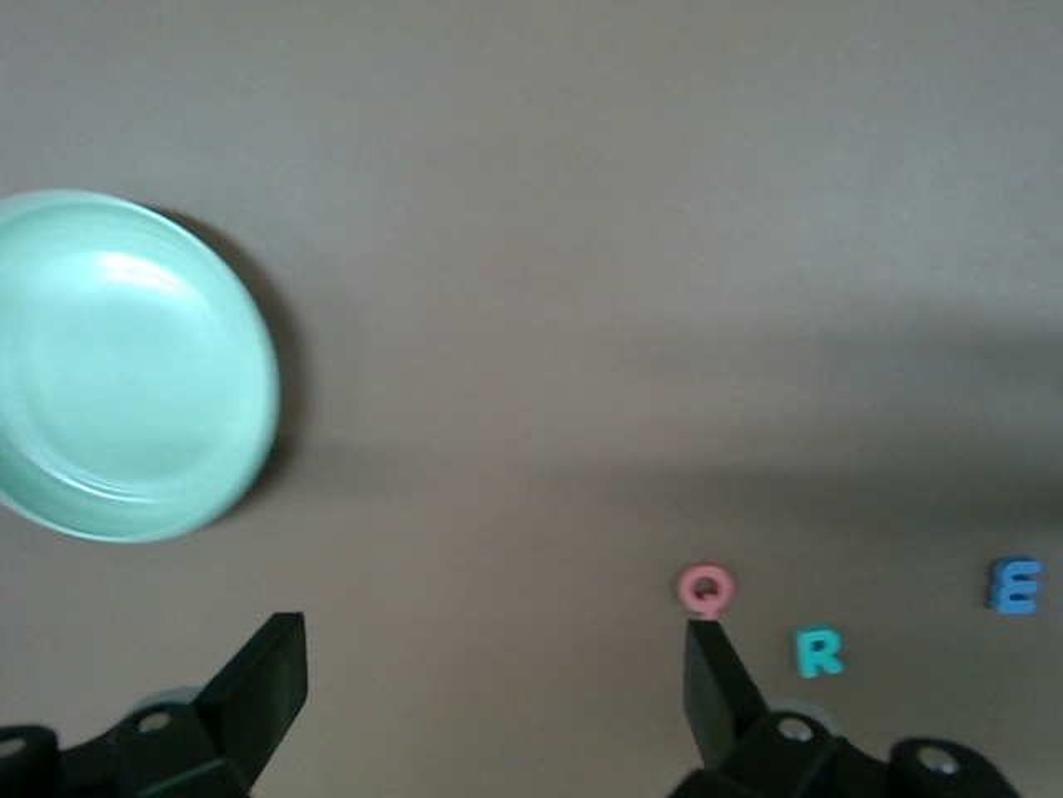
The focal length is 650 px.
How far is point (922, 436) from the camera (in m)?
0.396
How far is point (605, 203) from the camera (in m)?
0.366
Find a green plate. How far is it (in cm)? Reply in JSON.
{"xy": [138, 361], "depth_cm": 37.8}
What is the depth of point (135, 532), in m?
0.382
